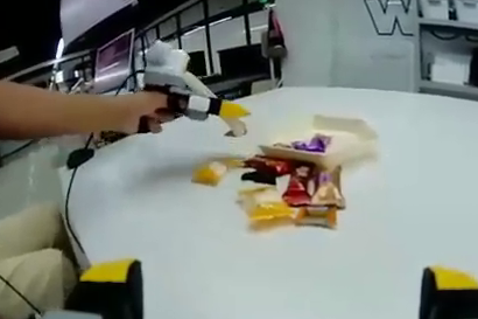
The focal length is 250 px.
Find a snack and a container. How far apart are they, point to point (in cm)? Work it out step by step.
Snack: pixel (322, 216), depth ~ 24.9 cm
Container: pixel (434, 6), depth ~ 142.3 cm
Gap across the image ~ 177.9 cm
Depth gap = 142.3 - 24.9 = 117.4 cm
Distance = sqrt(gap across the image**2 + depth gap**2) = sqrt(177.9**2 + 117.4**2) = 213.1 cm
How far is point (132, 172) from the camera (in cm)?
43.2
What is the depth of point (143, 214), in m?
0.291
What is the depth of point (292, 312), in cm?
15.3
